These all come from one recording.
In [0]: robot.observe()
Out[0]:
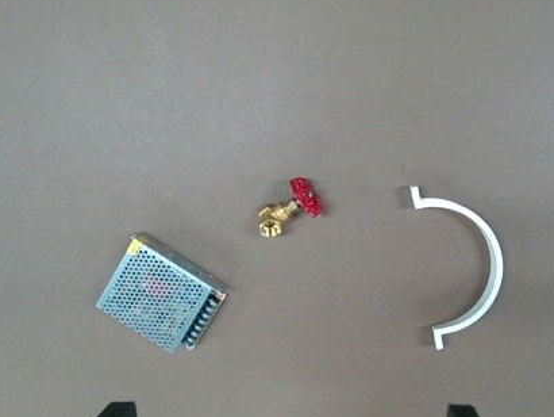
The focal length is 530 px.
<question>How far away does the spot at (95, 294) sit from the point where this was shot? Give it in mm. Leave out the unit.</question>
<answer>683</answer>
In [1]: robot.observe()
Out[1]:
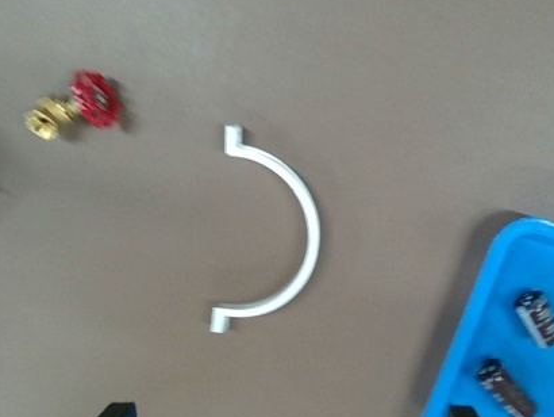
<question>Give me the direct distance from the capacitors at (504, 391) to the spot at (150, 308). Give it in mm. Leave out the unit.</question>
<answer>359</answer>
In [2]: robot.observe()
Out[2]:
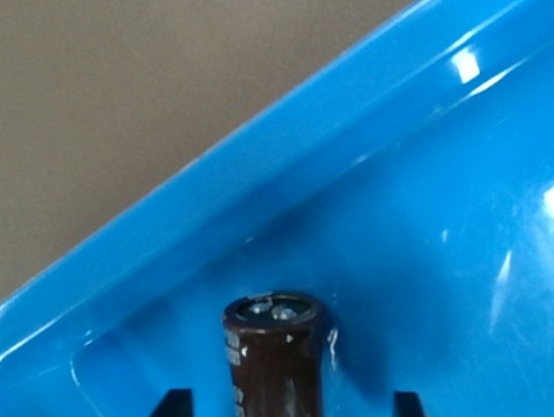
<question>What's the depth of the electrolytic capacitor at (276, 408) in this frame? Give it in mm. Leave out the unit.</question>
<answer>142</answer>
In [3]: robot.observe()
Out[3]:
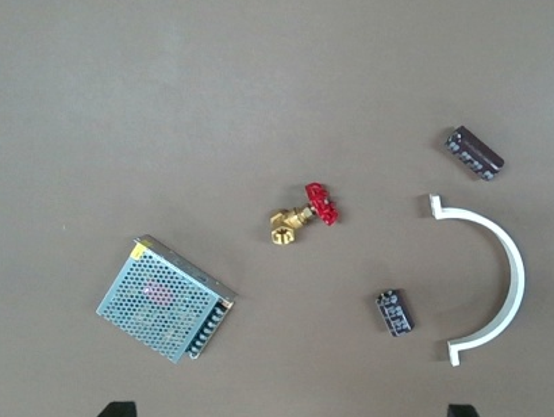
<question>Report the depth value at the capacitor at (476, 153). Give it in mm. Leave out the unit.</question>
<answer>546</answer>
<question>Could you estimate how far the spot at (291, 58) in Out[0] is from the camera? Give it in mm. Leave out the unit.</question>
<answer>618</answer>
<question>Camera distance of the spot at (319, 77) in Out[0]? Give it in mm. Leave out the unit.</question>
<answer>616</answer>
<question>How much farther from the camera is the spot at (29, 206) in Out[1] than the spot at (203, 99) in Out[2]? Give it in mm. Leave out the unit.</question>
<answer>385</answer>
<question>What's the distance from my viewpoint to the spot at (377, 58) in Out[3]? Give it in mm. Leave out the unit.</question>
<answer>573</answer>
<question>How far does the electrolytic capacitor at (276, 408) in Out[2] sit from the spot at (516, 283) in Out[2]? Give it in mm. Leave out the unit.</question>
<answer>77</answer>
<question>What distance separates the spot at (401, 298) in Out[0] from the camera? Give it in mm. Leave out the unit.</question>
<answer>629</answer>
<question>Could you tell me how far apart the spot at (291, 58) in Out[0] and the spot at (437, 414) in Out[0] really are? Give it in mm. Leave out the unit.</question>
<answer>474</answer>
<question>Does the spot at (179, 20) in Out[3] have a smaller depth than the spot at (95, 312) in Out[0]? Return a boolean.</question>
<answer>true</answer>
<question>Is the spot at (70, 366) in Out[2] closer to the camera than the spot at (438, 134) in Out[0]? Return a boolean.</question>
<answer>true</answer>
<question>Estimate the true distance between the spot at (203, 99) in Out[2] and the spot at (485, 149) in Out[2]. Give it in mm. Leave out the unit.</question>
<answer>83</answer>
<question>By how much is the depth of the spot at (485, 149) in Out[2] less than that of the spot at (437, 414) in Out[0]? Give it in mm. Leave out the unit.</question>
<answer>498</answer>
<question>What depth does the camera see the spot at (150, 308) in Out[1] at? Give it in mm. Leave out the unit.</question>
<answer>544</answer>
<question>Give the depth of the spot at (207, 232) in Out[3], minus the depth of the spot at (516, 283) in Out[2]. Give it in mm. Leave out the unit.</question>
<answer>476</answer>
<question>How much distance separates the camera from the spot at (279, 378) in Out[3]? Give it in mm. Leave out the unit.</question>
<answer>633</answer>
